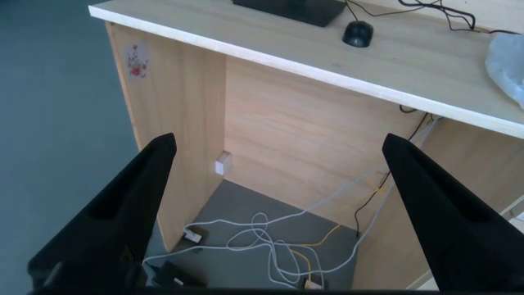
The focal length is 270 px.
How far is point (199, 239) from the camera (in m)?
1.225
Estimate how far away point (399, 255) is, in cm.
84.4
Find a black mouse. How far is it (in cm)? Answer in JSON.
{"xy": [359, 29], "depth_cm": 48.4}
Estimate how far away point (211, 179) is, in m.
1.286
